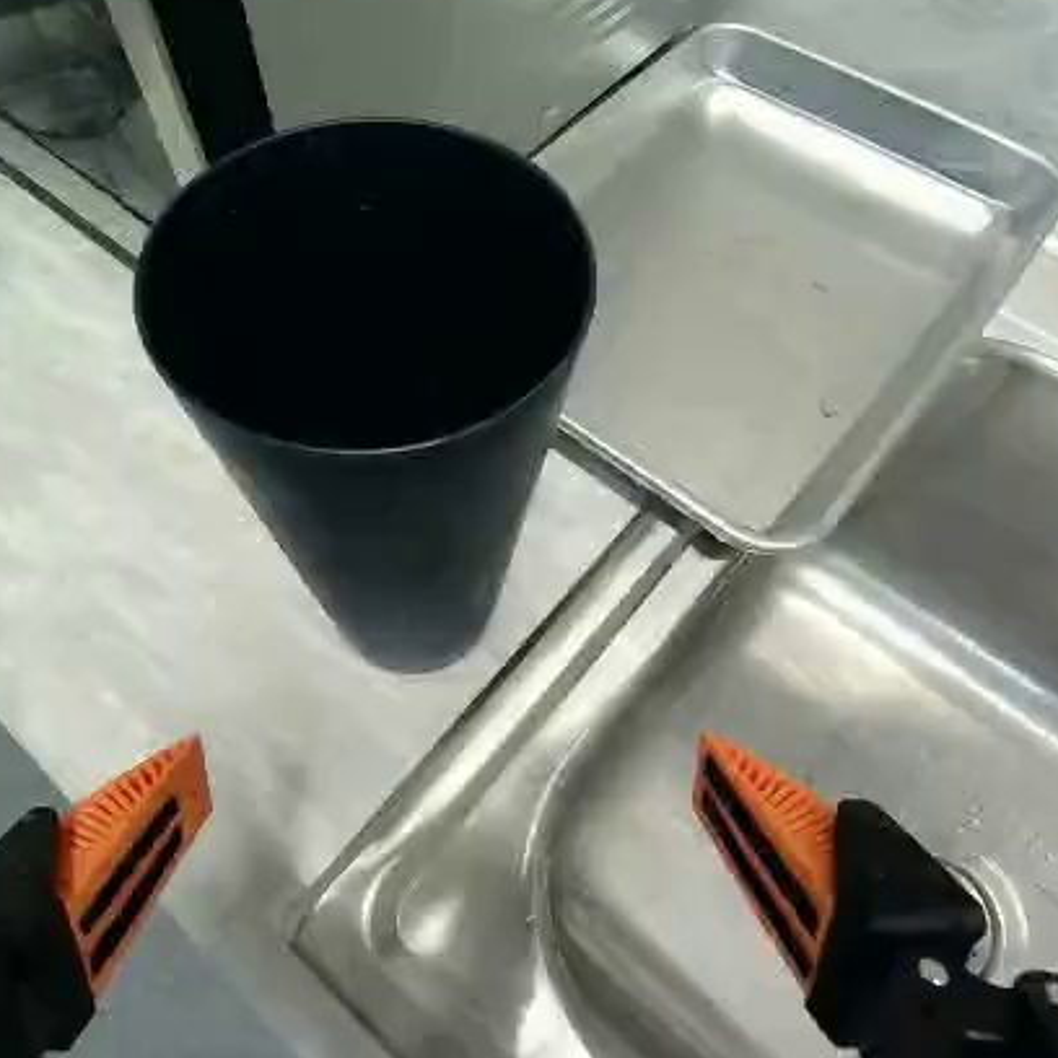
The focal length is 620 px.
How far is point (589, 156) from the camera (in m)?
0.35
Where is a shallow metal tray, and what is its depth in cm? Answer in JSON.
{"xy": [812, 234], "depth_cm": 33.8}
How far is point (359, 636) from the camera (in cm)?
21.6
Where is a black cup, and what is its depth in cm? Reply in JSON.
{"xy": [366, 291], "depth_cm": 16.5}
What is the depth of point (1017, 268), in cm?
30.1
